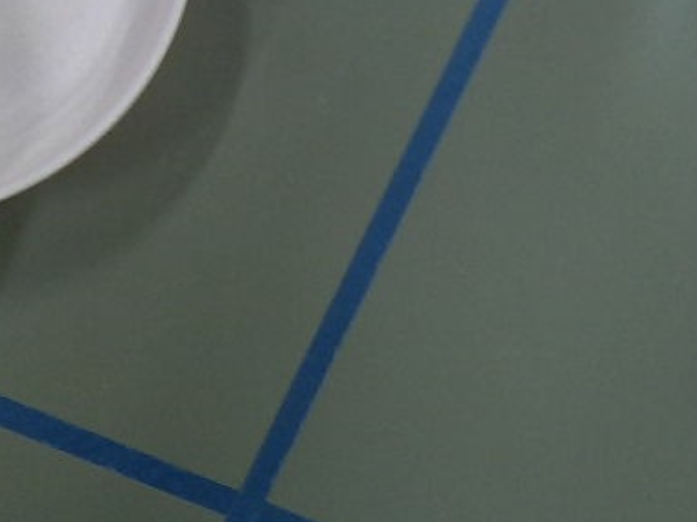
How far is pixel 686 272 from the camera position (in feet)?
1.061

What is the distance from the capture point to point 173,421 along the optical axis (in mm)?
308

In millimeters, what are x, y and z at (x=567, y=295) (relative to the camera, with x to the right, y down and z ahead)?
(83, 13, 319)

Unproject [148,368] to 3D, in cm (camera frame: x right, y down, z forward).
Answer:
(-7.0, 3.8, 30.6)

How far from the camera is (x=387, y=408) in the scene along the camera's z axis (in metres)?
0.315

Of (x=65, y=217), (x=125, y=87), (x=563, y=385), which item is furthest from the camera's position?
(x=563, y=385)

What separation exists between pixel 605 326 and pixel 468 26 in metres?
0.124

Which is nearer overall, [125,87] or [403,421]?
[125,87]

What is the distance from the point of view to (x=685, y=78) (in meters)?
0.318

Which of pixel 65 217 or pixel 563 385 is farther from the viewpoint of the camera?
pixel 563 385

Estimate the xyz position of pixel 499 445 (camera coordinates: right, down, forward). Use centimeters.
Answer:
(5.7, 7.0, 32.0)

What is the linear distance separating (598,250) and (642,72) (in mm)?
70

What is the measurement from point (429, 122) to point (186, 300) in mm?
108

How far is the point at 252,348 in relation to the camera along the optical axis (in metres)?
0.309

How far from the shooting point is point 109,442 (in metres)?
0.306

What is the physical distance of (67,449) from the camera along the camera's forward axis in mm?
305

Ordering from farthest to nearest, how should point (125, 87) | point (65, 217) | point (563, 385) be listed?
point (563, 385)
point (65, 217)
point (125, 87)

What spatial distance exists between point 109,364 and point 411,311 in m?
0.108

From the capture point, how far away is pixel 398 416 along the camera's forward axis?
316mm

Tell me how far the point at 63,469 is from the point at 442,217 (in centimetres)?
16.1

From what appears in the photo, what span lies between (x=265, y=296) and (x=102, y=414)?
0.070m

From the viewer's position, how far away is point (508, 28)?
31.1 centimetres

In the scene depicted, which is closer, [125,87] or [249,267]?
[125,87]
